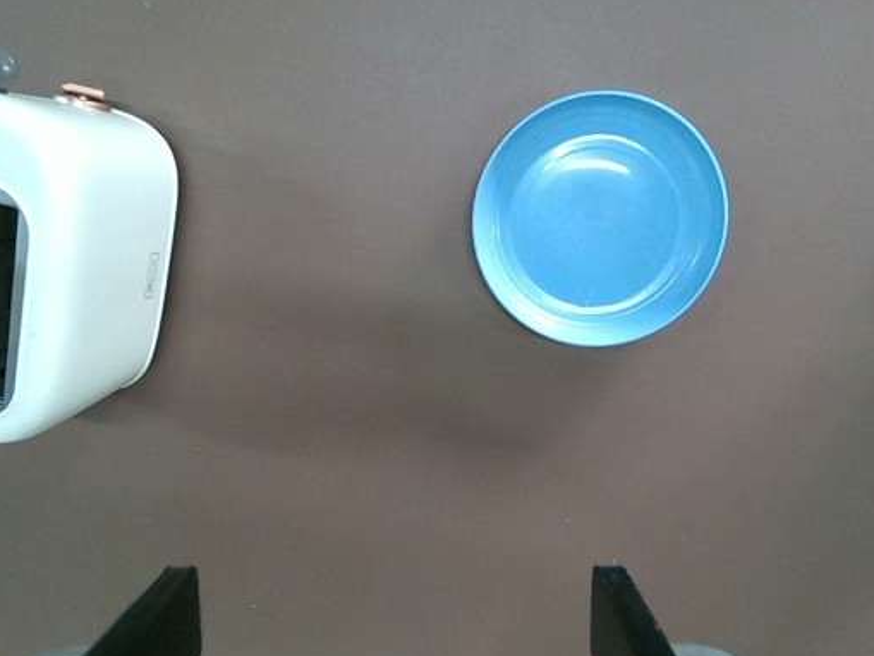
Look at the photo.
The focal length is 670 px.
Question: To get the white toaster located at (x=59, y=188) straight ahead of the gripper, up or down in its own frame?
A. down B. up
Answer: B. up

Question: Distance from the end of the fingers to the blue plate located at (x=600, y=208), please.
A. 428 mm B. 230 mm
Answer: A. 428 mm

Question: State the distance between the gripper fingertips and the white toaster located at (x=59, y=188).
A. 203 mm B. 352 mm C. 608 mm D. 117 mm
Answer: B. 352 mm

